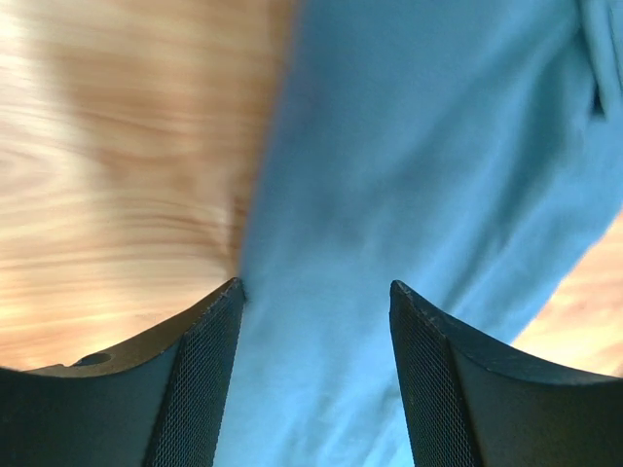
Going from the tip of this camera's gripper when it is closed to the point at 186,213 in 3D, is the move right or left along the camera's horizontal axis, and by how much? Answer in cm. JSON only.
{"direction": "left", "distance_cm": 4.4}

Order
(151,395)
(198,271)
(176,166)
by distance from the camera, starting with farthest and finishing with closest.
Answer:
1. (198,271)
2. (176,166)
3. (151,395)

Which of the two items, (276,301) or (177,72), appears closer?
(177,72)

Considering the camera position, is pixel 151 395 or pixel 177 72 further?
pixel 177 72

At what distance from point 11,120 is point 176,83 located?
0.138 ft

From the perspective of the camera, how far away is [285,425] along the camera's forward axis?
0.25 m

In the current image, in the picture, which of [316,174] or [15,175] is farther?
[316,174]

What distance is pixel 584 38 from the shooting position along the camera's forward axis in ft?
0.46

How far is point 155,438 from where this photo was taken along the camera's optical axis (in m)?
0.07

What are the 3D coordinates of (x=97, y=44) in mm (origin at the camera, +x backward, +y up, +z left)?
(-92, 47, 54)

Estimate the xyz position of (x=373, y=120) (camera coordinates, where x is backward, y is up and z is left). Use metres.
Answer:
(-0.128, 0.039, -0.019)

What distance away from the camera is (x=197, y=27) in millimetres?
97

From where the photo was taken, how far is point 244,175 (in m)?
0.13

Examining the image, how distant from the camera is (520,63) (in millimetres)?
137

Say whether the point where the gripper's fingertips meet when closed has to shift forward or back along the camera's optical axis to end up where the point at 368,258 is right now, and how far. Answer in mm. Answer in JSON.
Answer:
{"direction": "forward", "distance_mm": 23}

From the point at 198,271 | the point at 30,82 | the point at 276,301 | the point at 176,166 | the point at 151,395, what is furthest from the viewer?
the point at 276,301

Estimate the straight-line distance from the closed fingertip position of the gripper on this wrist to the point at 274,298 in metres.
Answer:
0.03

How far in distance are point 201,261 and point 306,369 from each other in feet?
0.33

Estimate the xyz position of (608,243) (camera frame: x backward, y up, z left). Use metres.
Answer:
(-0.256, -0.005, -0.199)

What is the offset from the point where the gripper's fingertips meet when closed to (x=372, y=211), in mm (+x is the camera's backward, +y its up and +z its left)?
(-7, 31, -23)

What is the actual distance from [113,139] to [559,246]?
0.747 feet

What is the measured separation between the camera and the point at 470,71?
0.429 feet

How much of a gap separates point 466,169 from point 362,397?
171 millimetres

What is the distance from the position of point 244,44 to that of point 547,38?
0.355 feet

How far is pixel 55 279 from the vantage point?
128 mm

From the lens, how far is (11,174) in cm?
10.3
